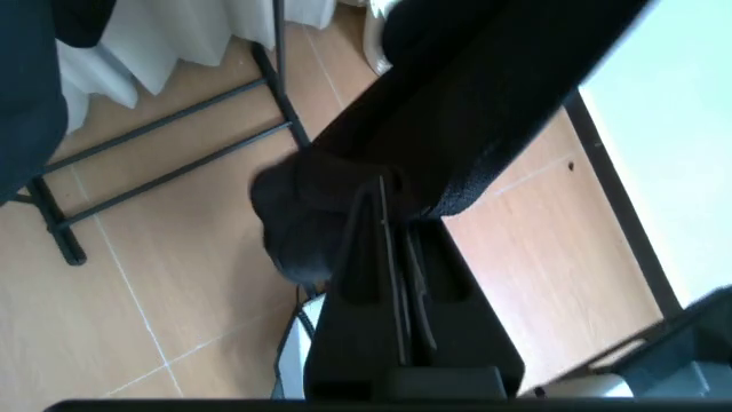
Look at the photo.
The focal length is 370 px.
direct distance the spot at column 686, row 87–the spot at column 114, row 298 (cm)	179.6
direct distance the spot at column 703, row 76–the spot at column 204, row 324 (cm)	161.8
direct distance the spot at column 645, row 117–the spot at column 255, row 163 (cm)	129.9
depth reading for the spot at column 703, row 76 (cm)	102.8
